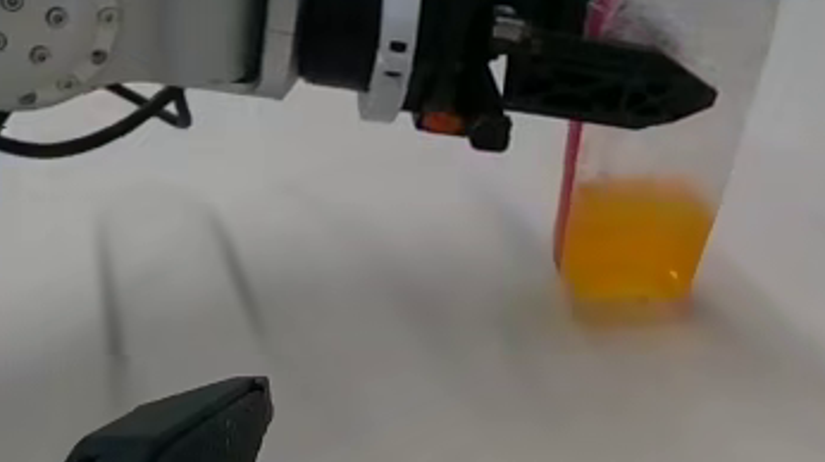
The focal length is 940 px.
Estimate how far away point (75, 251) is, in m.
0.410
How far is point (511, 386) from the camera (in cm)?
36.1
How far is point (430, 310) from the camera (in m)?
0.395
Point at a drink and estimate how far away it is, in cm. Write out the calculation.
Pixel: (637, 232)
Edges: (563, 241), (706, 241)
Size in pixels = 706 - 563 = 143 px
Real size ≈ 6.0 cm
Depth = focal length * real size / size in pixels = 940 * 6.0 / 143 = 39.4 cm
